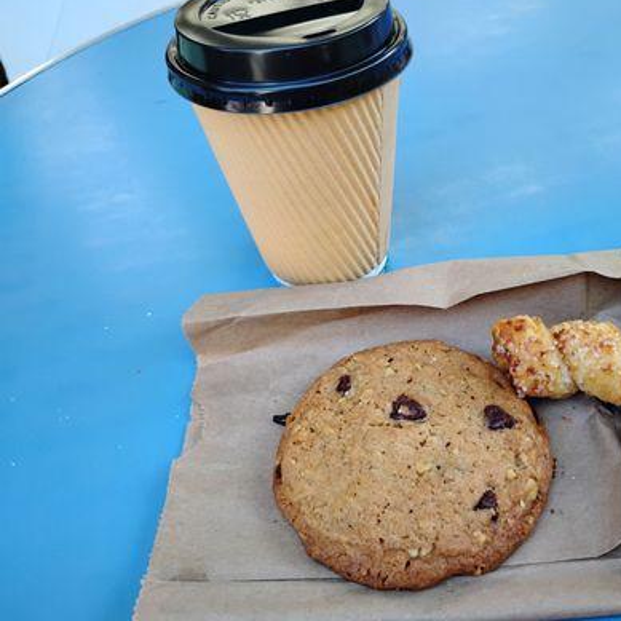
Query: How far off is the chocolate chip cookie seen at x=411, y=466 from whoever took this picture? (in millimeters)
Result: roughly 410 millimeters
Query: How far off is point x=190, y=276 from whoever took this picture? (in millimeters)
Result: roughly 529 millimeters
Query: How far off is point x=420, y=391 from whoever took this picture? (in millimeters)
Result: roughly 435 millimeters
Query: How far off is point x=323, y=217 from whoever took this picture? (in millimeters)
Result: roughly 474 millimeters
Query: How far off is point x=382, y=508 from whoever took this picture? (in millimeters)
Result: roughly 400 millimeters
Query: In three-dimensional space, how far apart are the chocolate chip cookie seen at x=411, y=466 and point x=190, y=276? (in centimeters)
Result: roughly 17.2 centimeters
